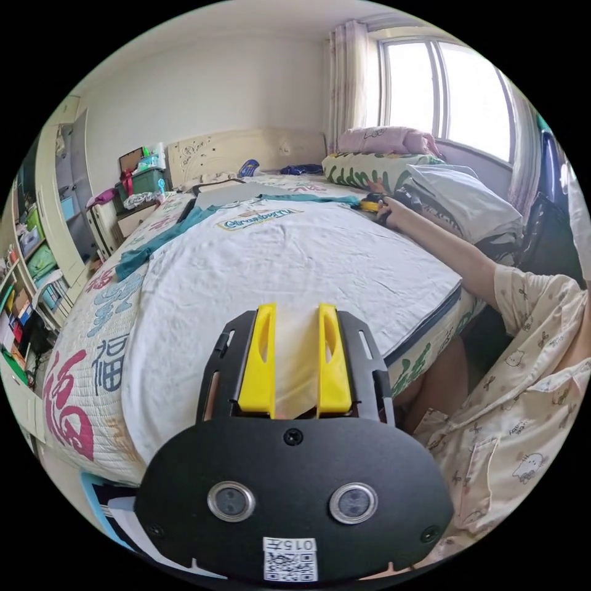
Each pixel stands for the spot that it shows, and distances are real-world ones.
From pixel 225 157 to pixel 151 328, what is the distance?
282.7cm

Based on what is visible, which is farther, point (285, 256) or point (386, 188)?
point (386, 188)

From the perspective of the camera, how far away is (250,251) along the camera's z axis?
1.190 feet

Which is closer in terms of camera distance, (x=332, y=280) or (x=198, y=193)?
(x=332, y=280)

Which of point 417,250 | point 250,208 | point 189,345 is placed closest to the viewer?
point 189,345

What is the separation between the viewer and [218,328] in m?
0.23

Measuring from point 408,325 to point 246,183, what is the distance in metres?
1.98

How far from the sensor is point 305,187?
3.377 feet

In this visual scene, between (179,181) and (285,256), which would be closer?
(285,256)

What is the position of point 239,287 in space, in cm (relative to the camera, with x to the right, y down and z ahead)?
(-10.2, -2.5, 28.1)

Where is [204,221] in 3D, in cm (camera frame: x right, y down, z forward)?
(-34.6, -29.5, 53.7)

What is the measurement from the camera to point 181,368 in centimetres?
18.0

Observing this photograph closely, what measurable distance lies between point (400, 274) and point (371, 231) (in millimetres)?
210

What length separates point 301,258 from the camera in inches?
13.31

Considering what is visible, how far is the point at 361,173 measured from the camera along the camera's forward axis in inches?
45.98

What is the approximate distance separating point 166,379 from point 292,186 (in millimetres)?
1423

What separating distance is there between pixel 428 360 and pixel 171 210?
1583mm

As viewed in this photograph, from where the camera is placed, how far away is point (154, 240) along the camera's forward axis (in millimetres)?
486

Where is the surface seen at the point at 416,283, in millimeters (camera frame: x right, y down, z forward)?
(226, -36, 288)

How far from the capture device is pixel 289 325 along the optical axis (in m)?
0.23

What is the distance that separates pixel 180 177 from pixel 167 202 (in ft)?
3.12

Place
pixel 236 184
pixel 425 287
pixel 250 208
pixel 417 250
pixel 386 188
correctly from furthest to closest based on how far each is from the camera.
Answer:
pixel 236 184 > pixel 386 188 > pixel 250 208 > pixel 417 250 > pixel 425 287

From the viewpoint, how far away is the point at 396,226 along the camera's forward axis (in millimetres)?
485
